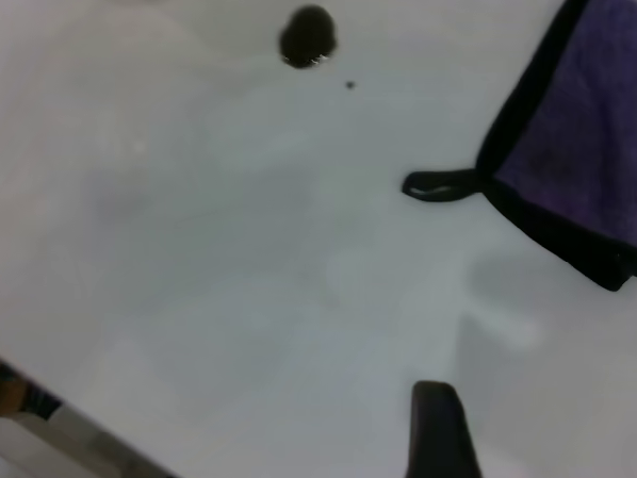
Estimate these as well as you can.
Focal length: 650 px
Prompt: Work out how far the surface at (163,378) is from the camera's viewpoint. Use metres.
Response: Approximately 0.379 m.

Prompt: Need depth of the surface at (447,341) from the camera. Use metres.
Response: Somewhere near 0.348 m.

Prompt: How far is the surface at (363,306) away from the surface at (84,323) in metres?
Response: Approximately 0.169 m.

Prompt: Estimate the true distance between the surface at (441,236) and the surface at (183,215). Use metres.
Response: Somewhere around 0.151 m.

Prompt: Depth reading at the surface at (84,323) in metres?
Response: 0.391 m from the camera.

